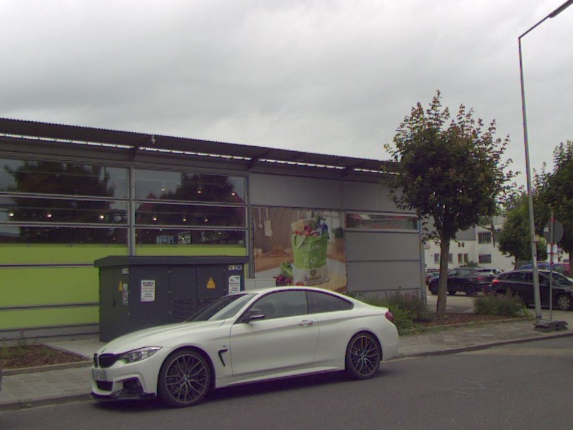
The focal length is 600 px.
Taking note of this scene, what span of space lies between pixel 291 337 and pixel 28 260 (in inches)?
374

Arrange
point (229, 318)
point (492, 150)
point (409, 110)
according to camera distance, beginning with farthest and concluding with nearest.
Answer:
point (409, 110)
point (492, 150)
point (229, 318)

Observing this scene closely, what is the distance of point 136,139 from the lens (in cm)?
1603

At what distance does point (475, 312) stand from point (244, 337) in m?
11.8

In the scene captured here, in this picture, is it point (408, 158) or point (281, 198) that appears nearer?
point (408, 158)

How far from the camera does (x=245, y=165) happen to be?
1855 cm

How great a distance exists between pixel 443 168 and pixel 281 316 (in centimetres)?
1138

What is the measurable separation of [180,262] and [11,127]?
547 centimetres

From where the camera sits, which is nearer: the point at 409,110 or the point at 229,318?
the point at 229,318

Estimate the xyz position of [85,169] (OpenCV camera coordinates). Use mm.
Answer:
(-6473, -1407, 19315)

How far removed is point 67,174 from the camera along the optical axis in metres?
19.4

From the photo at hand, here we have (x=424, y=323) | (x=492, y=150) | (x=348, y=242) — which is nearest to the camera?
(x=424, y=323)

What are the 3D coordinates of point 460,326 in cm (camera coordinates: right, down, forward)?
(446, 274, 1534)

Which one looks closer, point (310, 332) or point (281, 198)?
point (310, 332)

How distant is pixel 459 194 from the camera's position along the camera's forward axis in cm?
1763

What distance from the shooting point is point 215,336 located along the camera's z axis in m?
7.32

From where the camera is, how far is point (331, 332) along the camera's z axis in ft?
27.4

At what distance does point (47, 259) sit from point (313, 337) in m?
9.44

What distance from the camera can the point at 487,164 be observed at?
706 inches

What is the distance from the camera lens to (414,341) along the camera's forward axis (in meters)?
12.8

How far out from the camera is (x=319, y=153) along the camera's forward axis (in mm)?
19009

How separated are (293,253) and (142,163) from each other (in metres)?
5.59

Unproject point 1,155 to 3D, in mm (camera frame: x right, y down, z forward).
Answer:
(-7313, -1473, 15378)
